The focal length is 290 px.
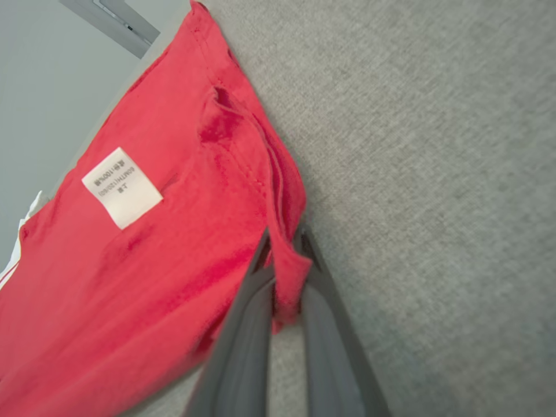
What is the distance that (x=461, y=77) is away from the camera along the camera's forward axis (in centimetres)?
8.5

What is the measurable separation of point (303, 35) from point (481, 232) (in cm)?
11.2

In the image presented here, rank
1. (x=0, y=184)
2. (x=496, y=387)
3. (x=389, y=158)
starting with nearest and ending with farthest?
(x=496, y=387) < (x=389, y=158) < (x=0, y=184)

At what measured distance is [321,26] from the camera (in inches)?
4.97

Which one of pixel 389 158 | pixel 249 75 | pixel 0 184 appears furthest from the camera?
pixel 0 184

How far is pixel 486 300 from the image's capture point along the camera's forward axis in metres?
0.070

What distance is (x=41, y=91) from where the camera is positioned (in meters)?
0.557

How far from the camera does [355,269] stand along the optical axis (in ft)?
0.294

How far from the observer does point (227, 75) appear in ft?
0.496

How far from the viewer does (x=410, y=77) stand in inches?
3.73

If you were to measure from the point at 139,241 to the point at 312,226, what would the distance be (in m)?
0.102

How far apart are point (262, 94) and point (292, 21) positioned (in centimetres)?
4.1

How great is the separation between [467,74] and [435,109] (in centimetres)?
1.4

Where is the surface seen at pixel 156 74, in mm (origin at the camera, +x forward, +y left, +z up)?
(211, 92, 101)

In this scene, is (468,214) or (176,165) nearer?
(468,214)

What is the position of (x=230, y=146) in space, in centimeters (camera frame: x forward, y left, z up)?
(13.3, 2.2, 2.9)

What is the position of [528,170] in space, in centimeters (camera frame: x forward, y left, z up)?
(7.1, -6.4, 1.0)

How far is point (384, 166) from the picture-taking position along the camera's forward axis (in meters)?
0.092

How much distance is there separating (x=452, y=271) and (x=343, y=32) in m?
0.101

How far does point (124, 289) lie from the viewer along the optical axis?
147 mm

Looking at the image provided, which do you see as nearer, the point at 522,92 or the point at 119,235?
the point at 522,92

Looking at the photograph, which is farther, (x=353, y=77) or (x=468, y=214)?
(x=353, y=77)
